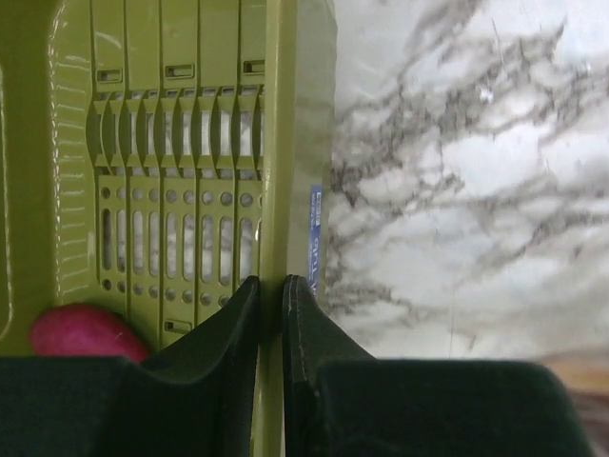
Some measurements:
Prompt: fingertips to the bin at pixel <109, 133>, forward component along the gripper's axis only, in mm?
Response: 167 millimetres

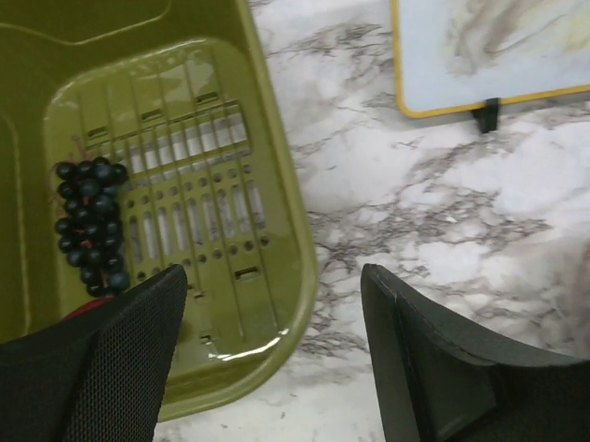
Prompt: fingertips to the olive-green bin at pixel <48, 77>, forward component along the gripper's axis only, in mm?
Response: 319 millimetres

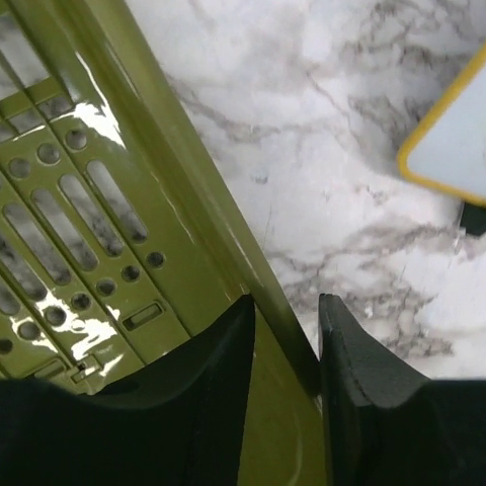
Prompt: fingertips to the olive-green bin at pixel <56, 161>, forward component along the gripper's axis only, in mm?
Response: 103 millimetres

